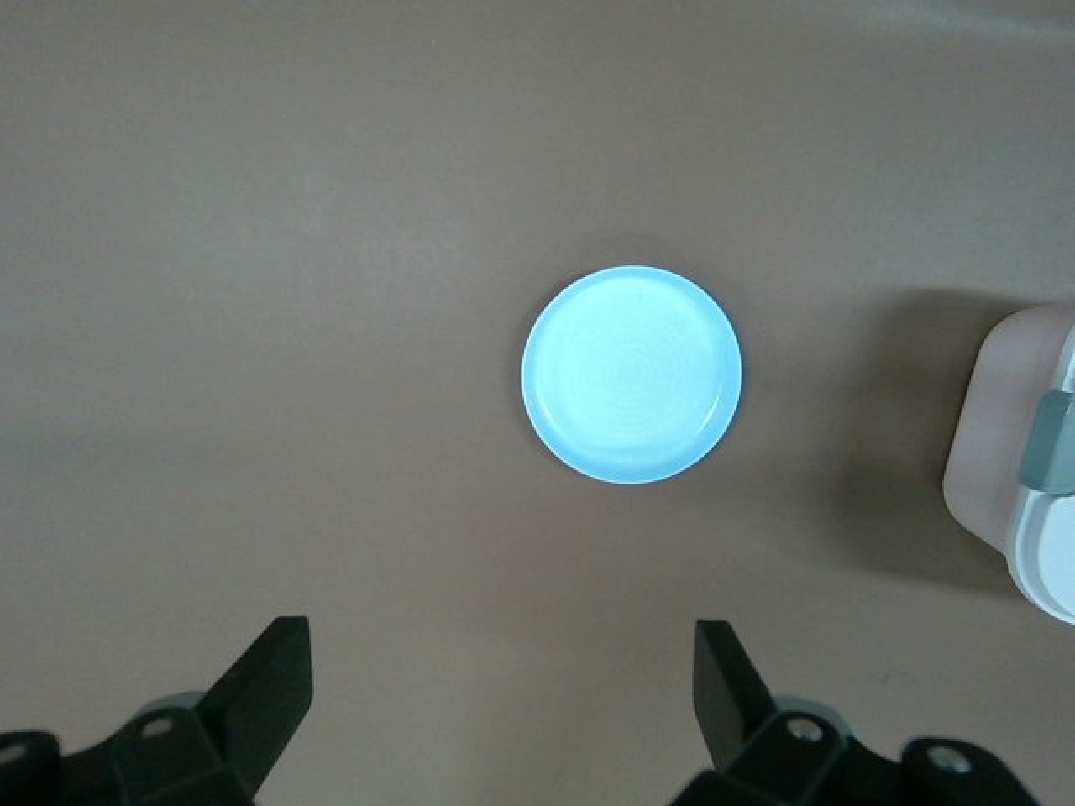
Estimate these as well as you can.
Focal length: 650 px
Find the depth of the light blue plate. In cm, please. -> 56.3
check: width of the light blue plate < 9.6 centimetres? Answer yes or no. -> No
